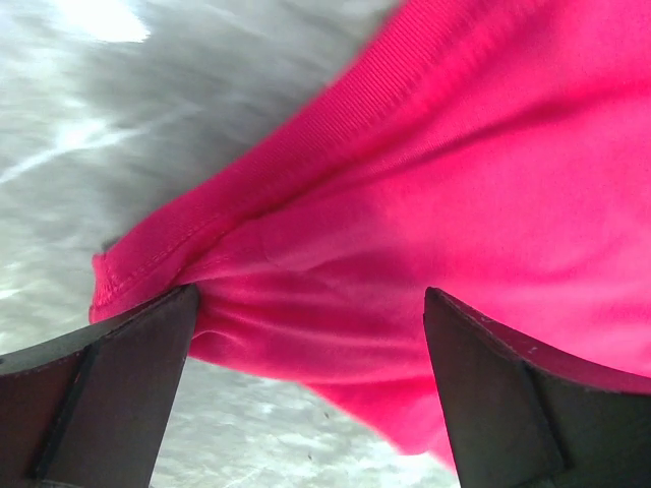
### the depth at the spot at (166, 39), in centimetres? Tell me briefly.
The z-distance from the camera to the spot at (166, 39) is 10.5 centimetres.

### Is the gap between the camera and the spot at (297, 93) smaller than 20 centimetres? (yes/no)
yes

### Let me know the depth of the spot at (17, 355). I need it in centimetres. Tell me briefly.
From the lens, the spot at (17, 355) is about 8.1 centimetres away.

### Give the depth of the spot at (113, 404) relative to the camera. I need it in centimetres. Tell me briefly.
The estimated depth of the spot at (113, 404) from the camera is 9.3 centimetres.

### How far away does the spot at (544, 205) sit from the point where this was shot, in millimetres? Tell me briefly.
The z-distance from the camera to the spot at (544, 205) is 150 millimetres.

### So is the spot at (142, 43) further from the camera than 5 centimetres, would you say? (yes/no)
yes

